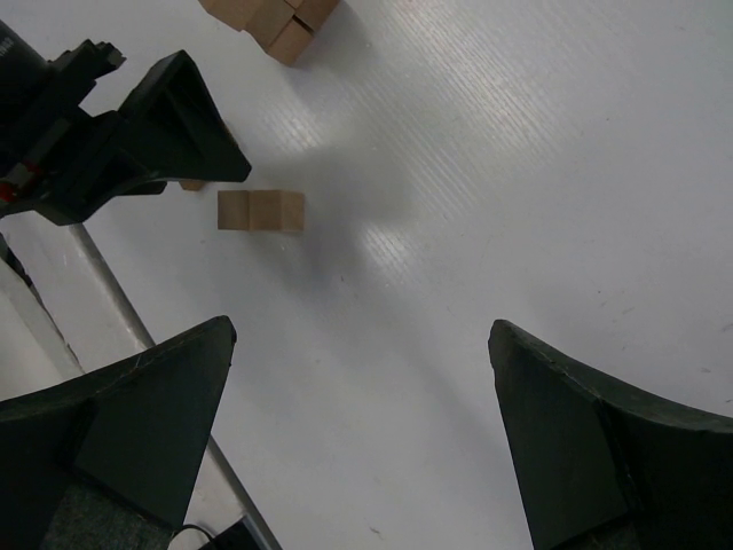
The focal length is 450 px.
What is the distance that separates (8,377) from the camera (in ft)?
1.709

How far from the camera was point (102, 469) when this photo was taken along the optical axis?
0.081 m

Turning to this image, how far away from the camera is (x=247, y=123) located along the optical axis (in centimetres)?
36.1

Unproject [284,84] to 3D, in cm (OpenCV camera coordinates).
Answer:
(-7.0, -14.5, 34.5)

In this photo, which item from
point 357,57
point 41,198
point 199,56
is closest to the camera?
point 41,198

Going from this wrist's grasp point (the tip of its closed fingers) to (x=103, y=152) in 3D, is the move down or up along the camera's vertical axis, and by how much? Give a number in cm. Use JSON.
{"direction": "up", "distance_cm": 6.8}

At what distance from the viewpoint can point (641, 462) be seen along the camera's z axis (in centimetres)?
6.3

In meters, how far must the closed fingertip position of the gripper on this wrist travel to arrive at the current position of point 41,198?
0.132

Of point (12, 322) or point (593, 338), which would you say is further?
point (12, 322)

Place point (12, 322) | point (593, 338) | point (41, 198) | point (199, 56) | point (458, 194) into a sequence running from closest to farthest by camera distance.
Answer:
point (41, 198), point (593, 338), point (458, 194), point (199, 56), point (12, 322)

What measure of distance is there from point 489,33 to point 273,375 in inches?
11.67

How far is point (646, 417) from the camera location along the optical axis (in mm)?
70

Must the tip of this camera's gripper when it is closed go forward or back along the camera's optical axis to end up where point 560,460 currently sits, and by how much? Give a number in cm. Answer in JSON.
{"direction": "back", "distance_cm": 5.8}

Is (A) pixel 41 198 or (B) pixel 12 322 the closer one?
(A) pixel 41 198

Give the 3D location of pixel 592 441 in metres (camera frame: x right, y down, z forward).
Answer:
(0.038, 0.029, 0.078)

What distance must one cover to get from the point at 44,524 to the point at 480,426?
275 mm

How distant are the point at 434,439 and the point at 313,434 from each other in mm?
101

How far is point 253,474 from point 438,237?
0.850 feet

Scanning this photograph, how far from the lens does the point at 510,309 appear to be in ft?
0.961

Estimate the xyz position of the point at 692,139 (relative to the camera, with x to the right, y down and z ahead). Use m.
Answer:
(0.176, -0.074, 0.248)

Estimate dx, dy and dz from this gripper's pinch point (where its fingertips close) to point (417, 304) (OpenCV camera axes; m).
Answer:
(0.035, 0.004, 0.168)

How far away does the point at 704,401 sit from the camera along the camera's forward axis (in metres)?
0.255

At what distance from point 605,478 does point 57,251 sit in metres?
0.532

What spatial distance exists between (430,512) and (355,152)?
26.7 cm

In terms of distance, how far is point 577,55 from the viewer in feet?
0.874

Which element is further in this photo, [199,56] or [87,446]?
[199,56]

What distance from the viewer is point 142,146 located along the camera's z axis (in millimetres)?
210
